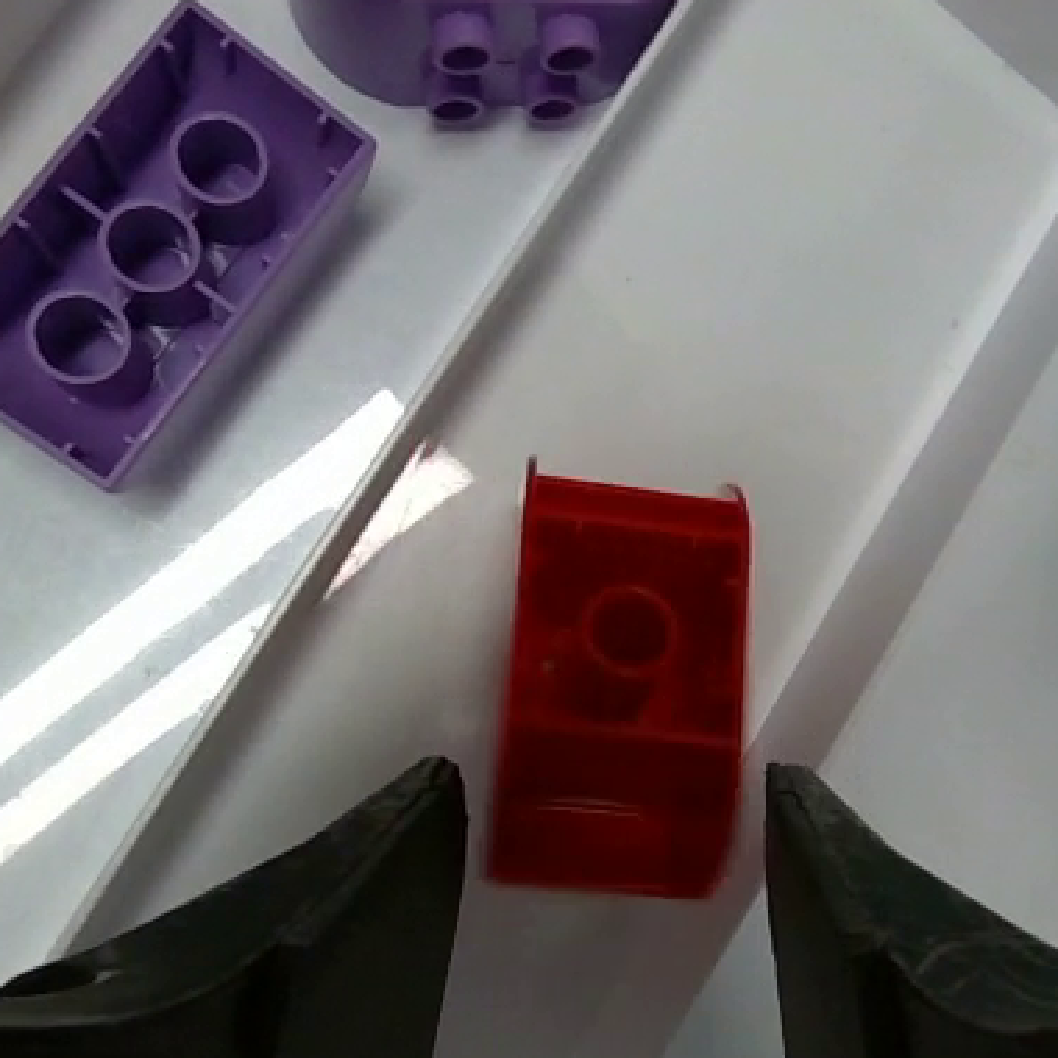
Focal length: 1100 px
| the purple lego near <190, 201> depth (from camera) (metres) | 0.153 |
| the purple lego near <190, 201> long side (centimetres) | 6.3 |
